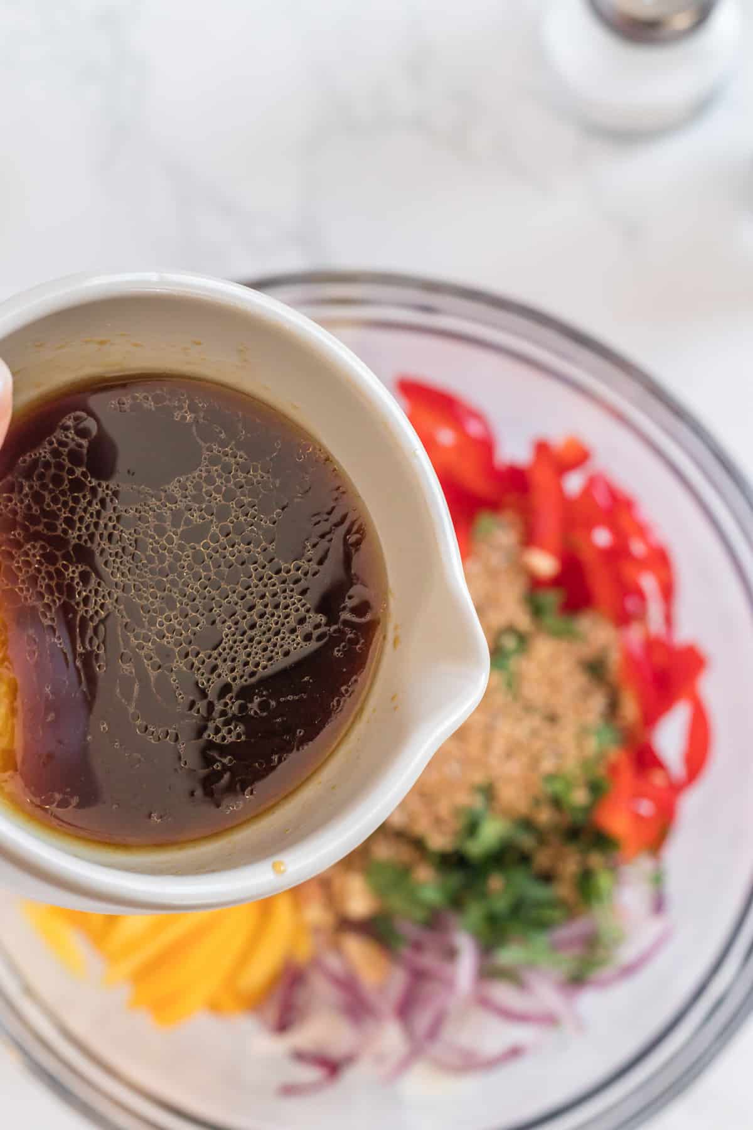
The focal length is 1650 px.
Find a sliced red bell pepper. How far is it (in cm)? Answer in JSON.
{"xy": [545, 514], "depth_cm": 49.8}
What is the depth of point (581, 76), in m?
0.519
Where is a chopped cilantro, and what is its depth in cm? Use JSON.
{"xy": [501, 885], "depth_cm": 50.6}
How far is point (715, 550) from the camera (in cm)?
51.8
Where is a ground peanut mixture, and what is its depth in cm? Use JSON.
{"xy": [508, 739], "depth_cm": 50.2}
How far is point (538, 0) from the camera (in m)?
0.532
